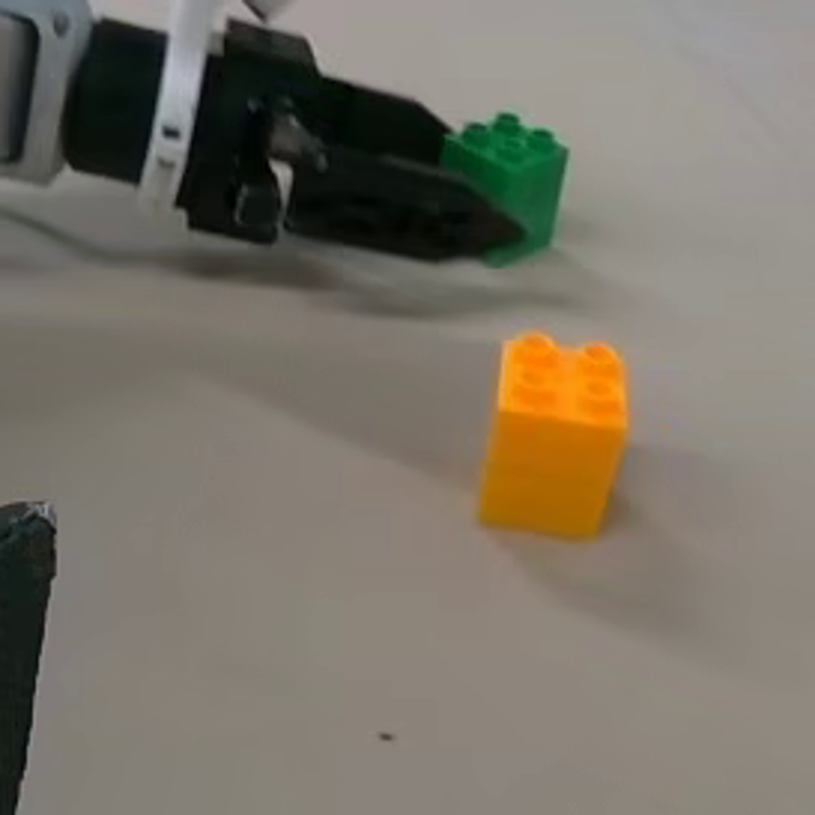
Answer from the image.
Given the green cube at pixel (511,159) and the yellow-orange cube at pixel (559,428), the farther one from the lens is the green cube.
The overall length of the yellow-orange cube at pixel (559,428) works out to 4.6 centimetres.
For the yellow-orange cube at pixel (559,428), the width is 3.1 centimetres.
